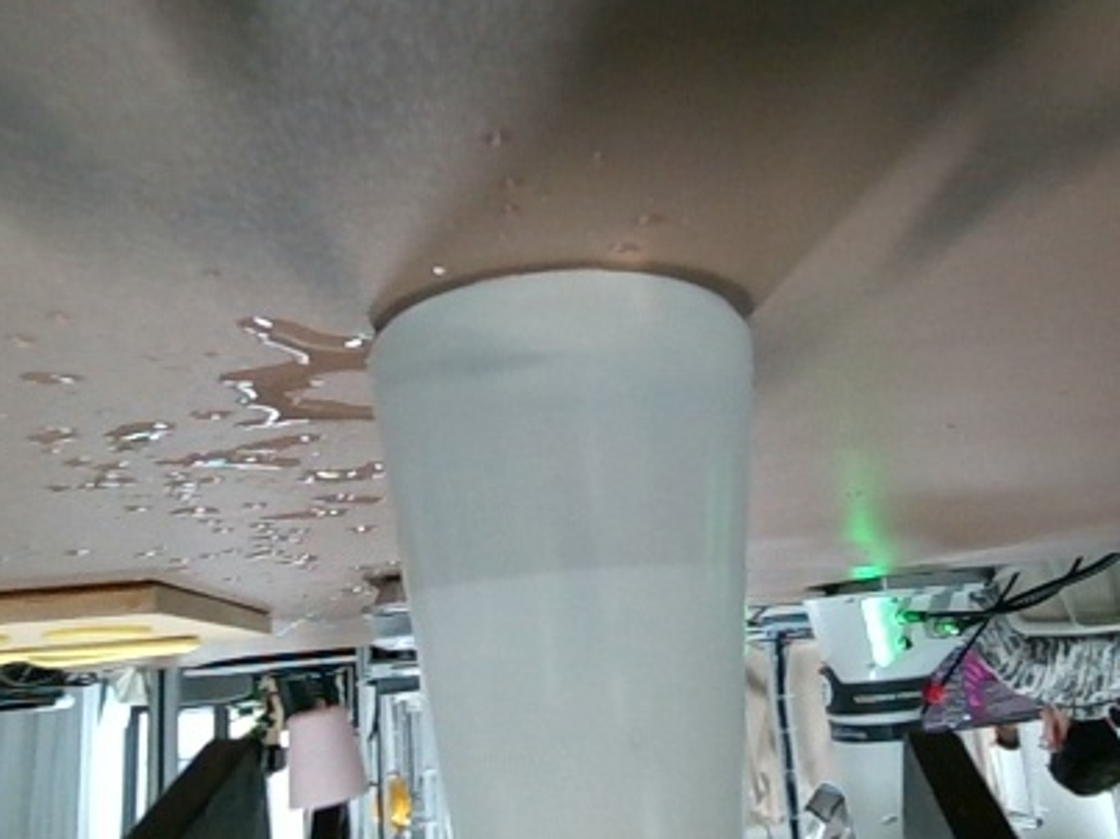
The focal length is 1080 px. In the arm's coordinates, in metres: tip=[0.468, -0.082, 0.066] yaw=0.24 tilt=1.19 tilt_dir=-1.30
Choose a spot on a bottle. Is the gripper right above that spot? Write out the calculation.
Bottle: pixel (573, 632)
Spot straight below the gripper: (589, 745)
Error right in the picture ~ -0.001 m
Error up in the picture ~ 0.004 m
Picture right, in the arm's axes = (cos(yaw), sin(yaw)) = (cos(0.24), sin(0.24)) = (0.971, 0.238)
Picture up, in the arm's axes = (-sin(yaw), cos(yaw)) = (-0.238, 0.971)
Move = error right * picture right + error up * picture up = -0.001 * (0.971, 0.238) + 0.004 * (-0.238, 0.971) = (-0.002, 0.004) m
Target = tip + move = (0.468, -0.082) + (-0.002, 0.004) = (0.466, -0.078) m
Length of the move = sqrt((-0.002)**2 + 0.004**2) = 0.004 m
Lined up (within 0.02 m)? 0.004 < 0.02, so yes
